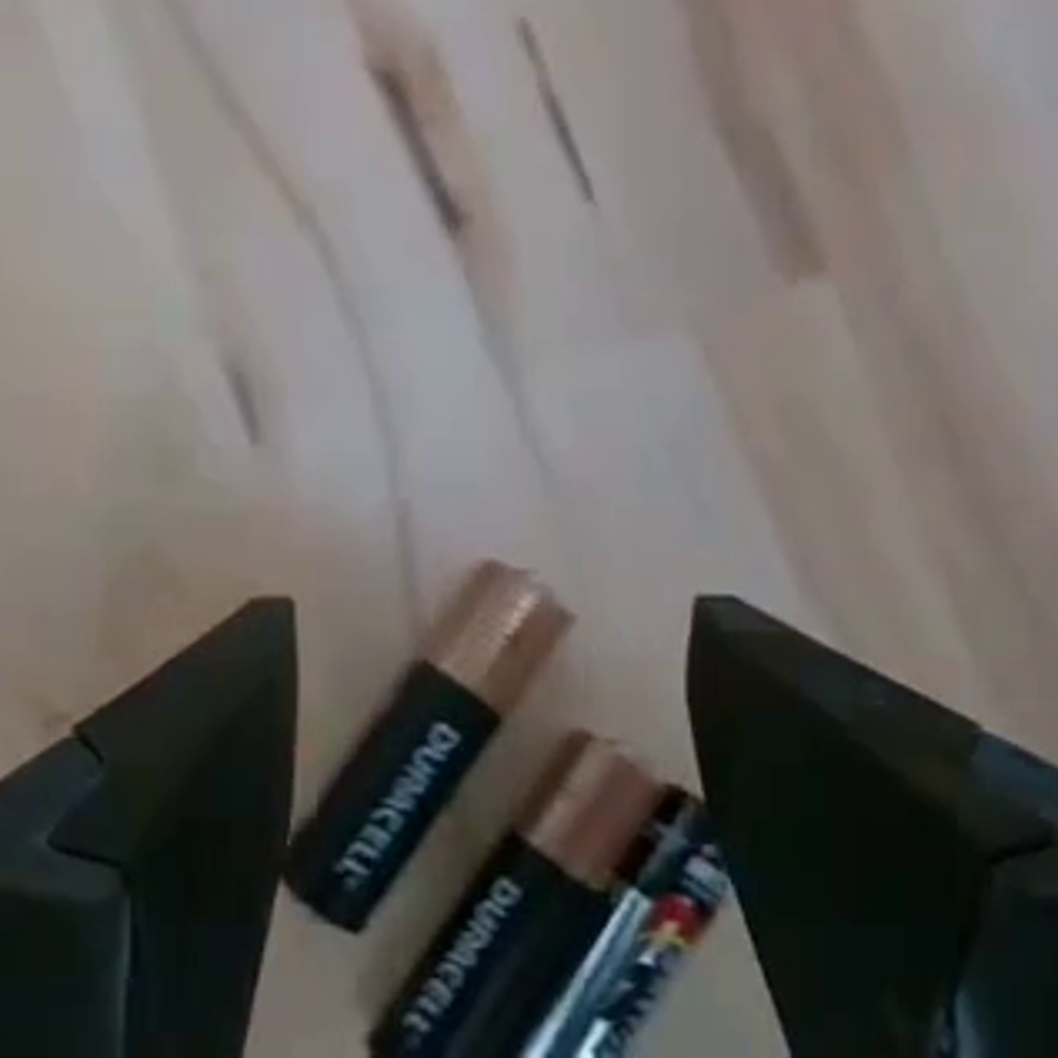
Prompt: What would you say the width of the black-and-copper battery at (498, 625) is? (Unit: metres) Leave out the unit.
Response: 0.012

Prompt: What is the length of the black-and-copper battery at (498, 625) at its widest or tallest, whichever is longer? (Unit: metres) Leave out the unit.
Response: 0.050

